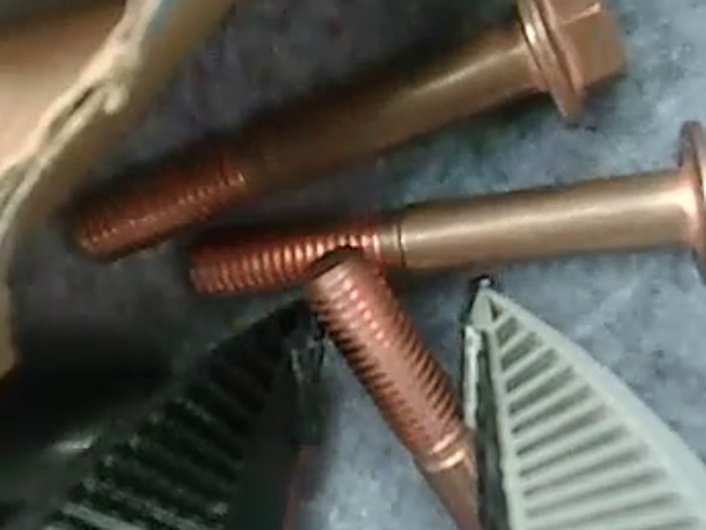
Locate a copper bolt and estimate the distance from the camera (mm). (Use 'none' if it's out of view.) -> (404,389), 124mm
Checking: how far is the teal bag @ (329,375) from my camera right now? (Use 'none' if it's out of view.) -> none
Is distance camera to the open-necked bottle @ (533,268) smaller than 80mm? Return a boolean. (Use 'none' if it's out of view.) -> none
